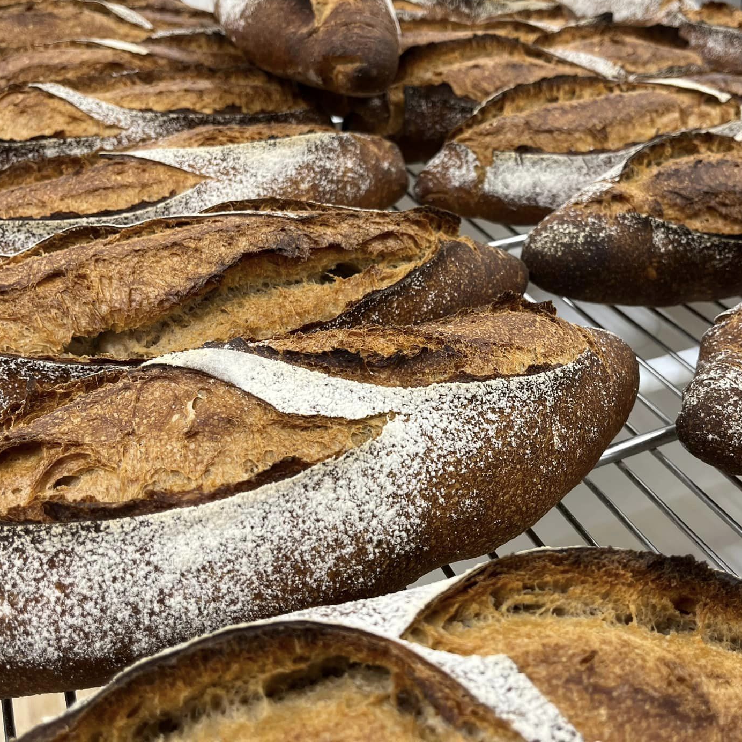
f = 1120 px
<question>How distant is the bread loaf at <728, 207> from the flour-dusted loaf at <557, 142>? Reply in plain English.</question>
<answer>The distance separating the flour-dusted loaf at <557, 142> and the bread loaf at <728, 207> is roughly 5.3 inches.</answer>
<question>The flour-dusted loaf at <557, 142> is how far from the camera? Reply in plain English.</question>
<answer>In this image, the depth of the flour-dusted loaf at <557, 142> is roughly 30.7 inches.</answer>
